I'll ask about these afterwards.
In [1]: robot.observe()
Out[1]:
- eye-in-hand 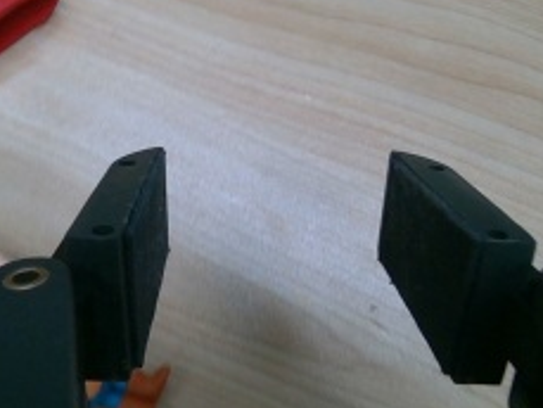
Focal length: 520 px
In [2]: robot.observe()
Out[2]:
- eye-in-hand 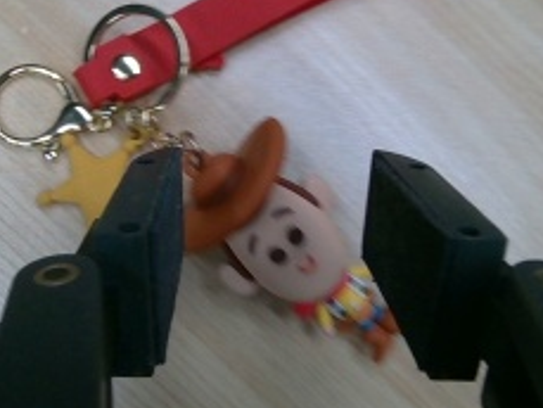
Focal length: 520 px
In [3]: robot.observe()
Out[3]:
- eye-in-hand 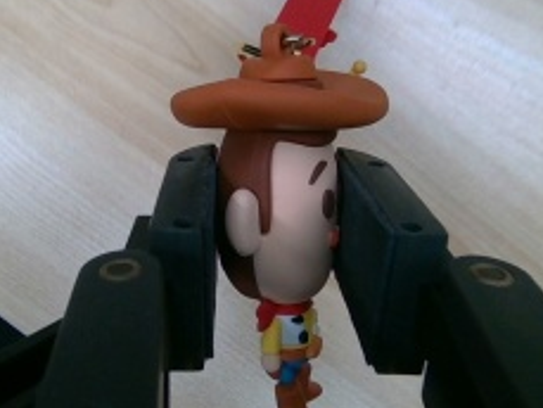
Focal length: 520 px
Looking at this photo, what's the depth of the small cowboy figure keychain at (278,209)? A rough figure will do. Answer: Roughly 91 millimeters.
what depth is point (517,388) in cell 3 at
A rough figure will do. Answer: 55 millimeters or so.
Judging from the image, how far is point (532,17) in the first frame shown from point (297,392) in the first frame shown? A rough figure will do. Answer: Estimated: 164 millimeters.
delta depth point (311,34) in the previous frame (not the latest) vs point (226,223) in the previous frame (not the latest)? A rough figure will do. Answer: Approximately 30 millimeters.
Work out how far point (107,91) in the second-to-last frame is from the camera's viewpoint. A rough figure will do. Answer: About 133 millimeters.
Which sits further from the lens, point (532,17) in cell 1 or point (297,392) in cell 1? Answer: Point (532,17) in cell 1 is further away.
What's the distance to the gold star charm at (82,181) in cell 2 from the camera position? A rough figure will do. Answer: 135 millimeters, roughly.
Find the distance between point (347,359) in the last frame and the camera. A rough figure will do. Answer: It's roughly 217 millimeters from the lens.
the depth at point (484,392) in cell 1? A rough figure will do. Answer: That's 139 millimeters.
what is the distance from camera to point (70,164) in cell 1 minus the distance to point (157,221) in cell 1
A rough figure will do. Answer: Point (70,164) in cell 1 is 41 millimeters farther back.
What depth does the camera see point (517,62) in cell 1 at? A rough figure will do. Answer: Close to 187 millimeters.
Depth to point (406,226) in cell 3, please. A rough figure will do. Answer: Its depth is about 79 millimeters.
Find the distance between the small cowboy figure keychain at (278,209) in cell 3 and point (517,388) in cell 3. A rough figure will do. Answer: Best guess: 47 millimeters.
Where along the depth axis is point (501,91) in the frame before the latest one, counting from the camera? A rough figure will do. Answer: Close to 170 millimeters.
